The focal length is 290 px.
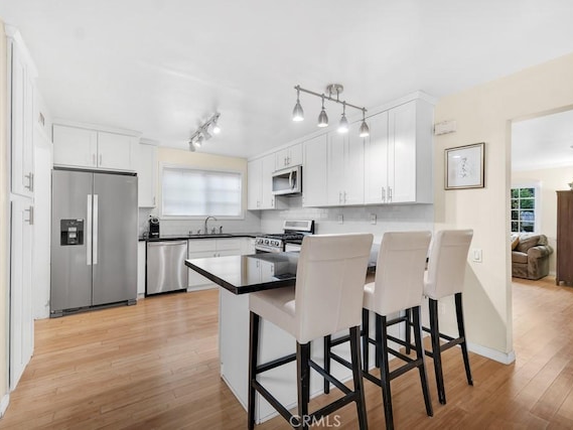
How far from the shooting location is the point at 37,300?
10.8 feet

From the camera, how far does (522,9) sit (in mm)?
1644

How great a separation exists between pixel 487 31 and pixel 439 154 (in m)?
1.19

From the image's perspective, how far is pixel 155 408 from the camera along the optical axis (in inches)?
72.1

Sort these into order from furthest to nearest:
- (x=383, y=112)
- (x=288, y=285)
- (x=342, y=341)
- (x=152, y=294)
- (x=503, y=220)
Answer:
(x=152, y=294) > (x=383, y=112) > (x=503, y=220) > (x=342, y=341) > (x=288, y=285)

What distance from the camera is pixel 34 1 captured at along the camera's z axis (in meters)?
1.58

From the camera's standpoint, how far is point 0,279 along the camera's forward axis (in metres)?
1.72

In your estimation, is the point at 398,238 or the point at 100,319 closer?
the point at 398,238

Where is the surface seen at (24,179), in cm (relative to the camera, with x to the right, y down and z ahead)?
(-185, -25, 203)

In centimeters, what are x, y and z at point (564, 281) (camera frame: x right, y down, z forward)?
(480, 115, 517)

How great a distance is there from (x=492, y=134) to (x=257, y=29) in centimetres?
210

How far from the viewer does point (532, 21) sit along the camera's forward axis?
1752mm

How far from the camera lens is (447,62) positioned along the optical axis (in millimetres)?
2220

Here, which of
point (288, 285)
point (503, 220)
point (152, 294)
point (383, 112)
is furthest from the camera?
point (152, 294)

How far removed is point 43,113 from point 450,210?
4184 mm

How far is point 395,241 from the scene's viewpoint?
164cm

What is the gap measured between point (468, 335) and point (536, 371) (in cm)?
48

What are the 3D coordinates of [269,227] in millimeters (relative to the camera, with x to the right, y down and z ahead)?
(-333, 232, 5584)

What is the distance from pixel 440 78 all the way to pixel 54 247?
4.36 m

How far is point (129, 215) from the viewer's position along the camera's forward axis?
383 cm

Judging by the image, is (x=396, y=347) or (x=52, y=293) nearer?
(x=396, y=347)

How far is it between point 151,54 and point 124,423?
241cm

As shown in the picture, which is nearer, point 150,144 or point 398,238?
point 398,238
